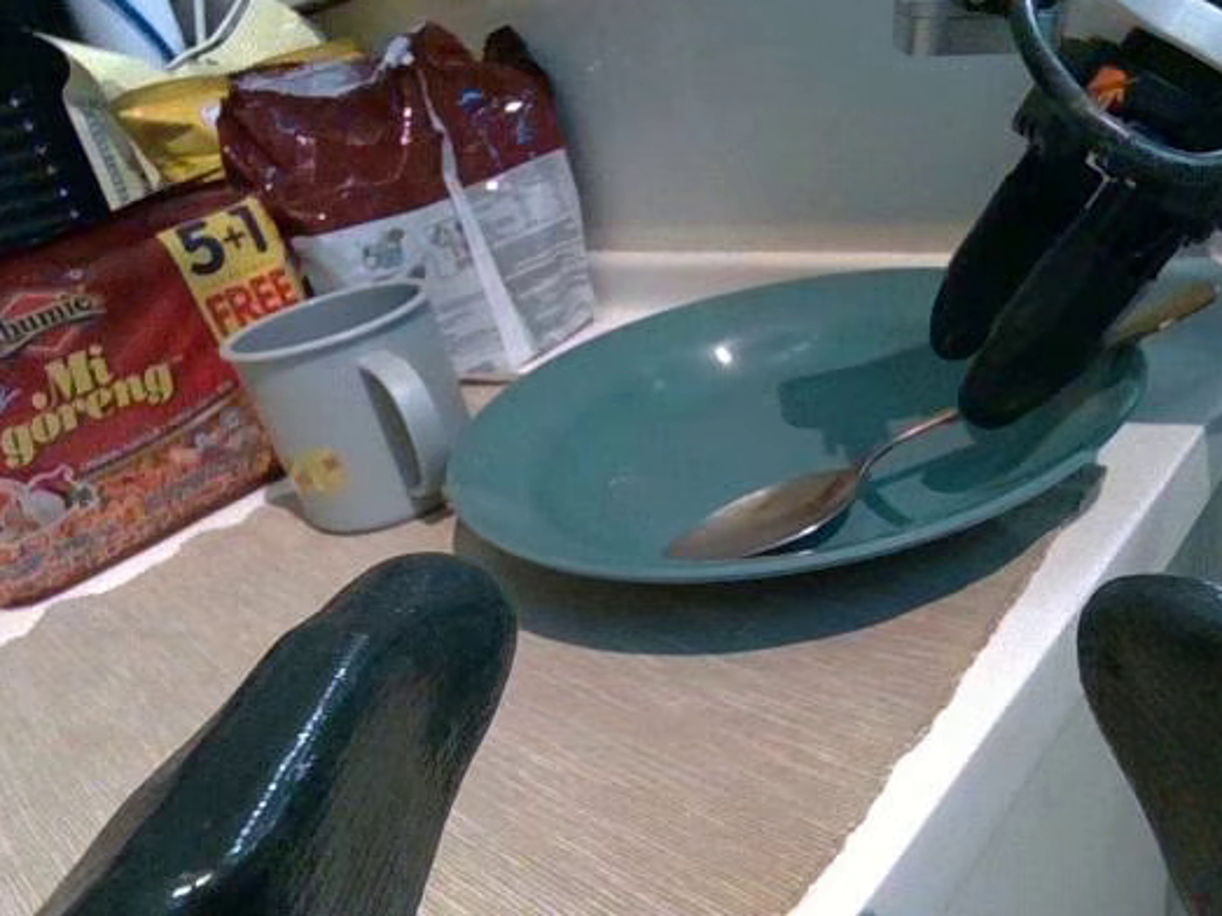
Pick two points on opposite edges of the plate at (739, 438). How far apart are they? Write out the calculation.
Physical size ≈ 21.6 cm
Edges: (452, 496), (1142, 358)
Size in the image = √((1142 − 452)² + (496 − 358)²) = 704 px
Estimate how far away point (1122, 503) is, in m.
0.281
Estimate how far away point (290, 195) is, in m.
0.427
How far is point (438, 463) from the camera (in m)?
0.337
